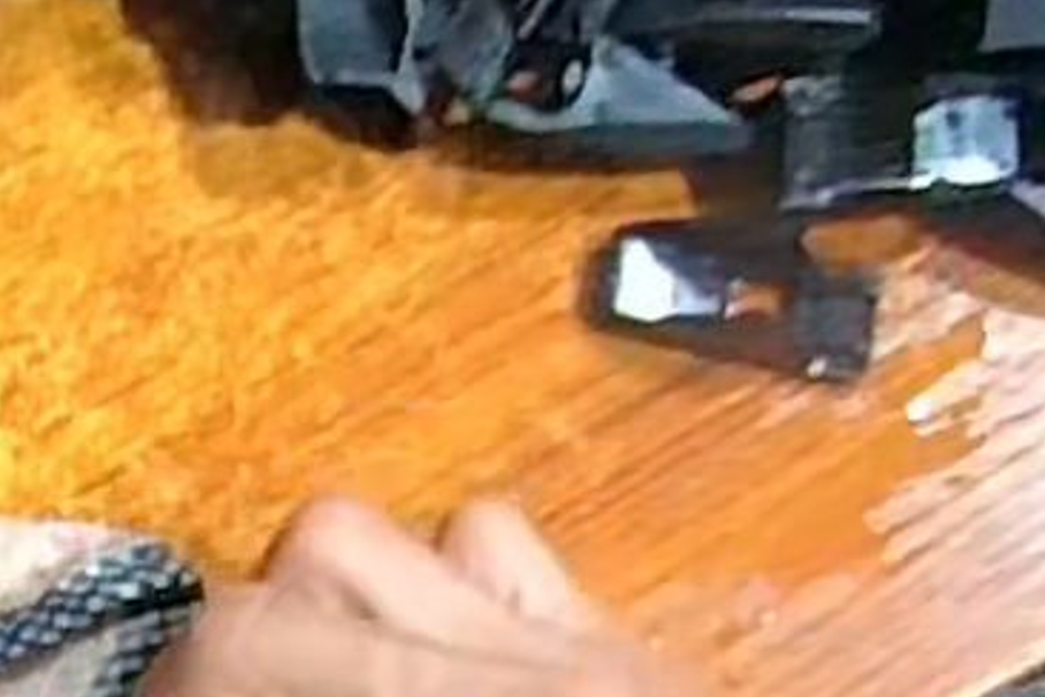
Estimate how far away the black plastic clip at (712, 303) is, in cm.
29.6
